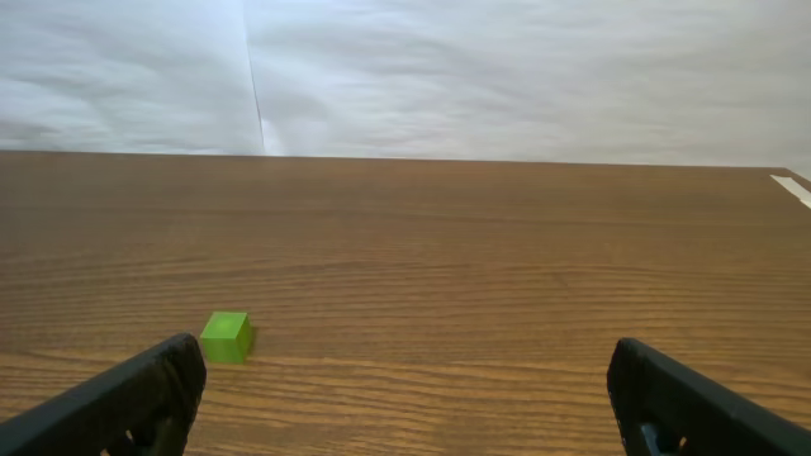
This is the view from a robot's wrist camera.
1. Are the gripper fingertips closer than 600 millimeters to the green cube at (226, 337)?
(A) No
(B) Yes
(B) Yes
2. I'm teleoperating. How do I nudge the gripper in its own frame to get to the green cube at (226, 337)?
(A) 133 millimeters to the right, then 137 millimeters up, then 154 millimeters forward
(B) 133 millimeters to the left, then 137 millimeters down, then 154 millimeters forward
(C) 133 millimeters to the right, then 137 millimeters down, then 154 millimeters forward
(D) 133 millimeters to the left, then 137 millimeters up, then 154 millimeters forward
(B) 133 millimeters to the left, then 137 millimeters down, then 154 millimeters forward
